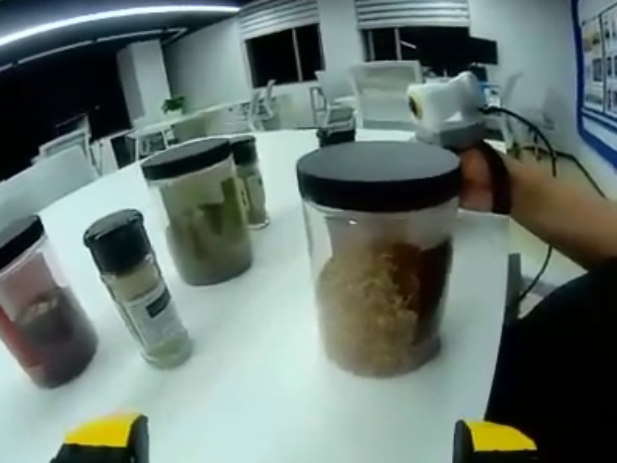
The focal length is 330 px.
What's the straight distance from the slim grey-powder shaker seen at <137, 288> over to the point at <367, 364>?
Options: 99 mm | 210 mm | 68 mm | 144 mm
144 mm
depth from camera for the slim grey-powder shaker seen at <137, 288>
Options: 40 mm | 366 mm | 175 mm | 84 mm
175 mm
which one closer to camera, the point at <367, 364> or the point at <490, 285>?
Options: the point at <367, 364> | the point at <490, 285>
the point at <367, 364>
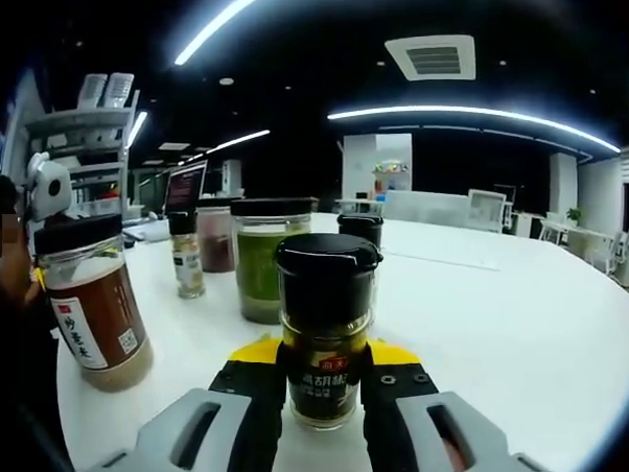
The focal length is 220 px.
What's the straight distance from the slim shaker seen at <185, 254> over to the dark jar seen at <215, 234>?
Options: 69 mm | 27 mm | 43 mm | 110 mm
110 mm
depth from camera for the small black-capped pepper bottle seen at <326, 331>
Options: 162 mm | 82 mm | 42 mm
82 mm
which one closer to camera, the point at <316, 214> or the dark jar seen at <215, 234>?
Options: the point at <316, 214> | the dark jar seen at <215, 234>
the dark jar seen at <215, 234>
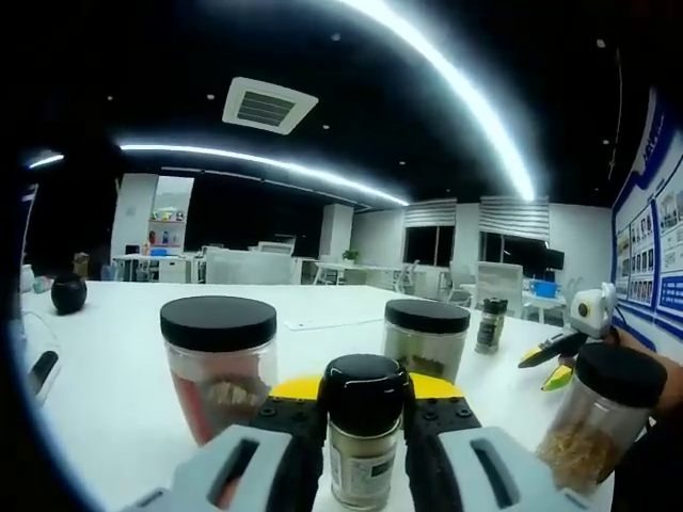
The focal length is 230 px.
What's the straight distance from the spice bottle seen at <364, 427> over to the point at <183, 317>?
Options: 111 mm | 212 mm
111 mm
depth from camera for the spice bottle seen at <364, 427>
Options: 171 mm | 85 mm
85 mm
which one closer to camera, the point at <202, 120> or the point at <183, 317>?
Options: the point at <183, 317> | the point at <202, 120>
the point at <183, 317>
